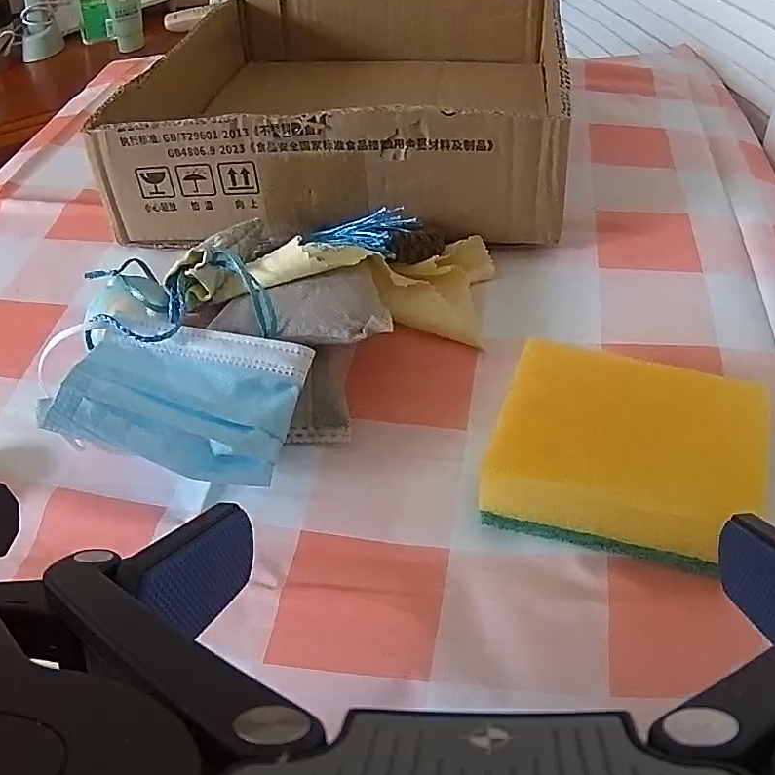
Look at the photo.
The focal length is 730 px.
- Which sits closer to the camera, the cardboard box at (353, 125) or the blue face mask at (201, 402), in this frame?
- the blue face mask
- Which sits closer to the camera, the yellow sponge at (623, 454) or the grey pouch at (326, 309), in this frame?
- the yellow sponge
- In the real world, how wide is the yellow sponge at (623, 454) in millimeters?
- 97 mm
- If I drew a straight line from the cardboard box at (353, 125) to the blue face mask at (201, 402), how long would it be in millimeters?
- 151 mm
